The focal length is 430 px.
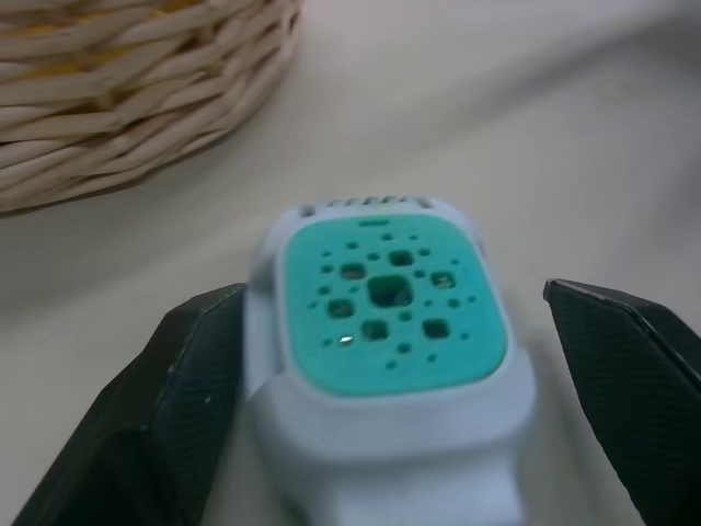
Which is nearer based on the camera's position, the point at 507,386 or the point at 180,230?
the point at 507,386

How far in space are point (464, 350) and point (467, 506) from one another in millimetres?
25

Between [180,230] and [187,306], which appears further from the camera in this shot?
[180,230]

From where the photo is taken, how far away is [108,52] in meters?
0.097

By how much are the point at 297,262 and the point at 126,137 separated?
0.065 m

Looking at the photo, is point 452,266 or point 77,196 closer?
point 452,266

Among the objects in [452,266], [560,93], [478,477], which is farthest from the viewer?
[560,93]

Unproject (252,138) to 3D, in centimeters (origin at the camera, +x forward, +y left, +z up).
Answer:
(15.1, 3.5, 4.4)

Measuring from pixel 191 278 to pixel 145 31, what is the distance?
0.198ft

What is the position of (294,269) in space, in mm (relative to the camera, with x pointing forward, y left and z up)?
(87, 11, -1)

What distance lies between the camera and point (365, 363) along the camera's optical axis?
0.073 m

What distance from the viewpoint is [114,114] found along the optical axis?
0.353 ft

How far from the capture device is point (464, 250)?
0.305 feet

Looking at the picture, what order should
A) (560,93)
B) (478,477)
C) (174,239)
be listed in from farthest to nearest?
1. (560,93)
2. (174,239)
3. (478,477)

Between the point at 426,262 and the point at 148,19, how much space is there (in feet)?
0.283

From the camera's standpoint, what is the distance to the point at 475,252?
93 millimetres

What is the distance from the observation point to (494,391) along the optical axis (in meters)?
0.073

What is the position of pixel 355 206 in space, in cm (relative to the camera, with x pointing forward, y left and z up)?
(10.4, -0.1, 1.4)

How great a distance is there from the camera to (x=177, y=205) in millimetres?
132

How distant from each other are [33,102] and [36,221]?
1.64 inches

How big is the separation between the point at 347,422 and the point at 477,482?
2.2 centimetres

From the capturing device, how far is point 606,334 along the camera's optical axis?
7.9 cm

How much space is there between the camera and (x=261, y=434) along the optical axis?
0.071 meters
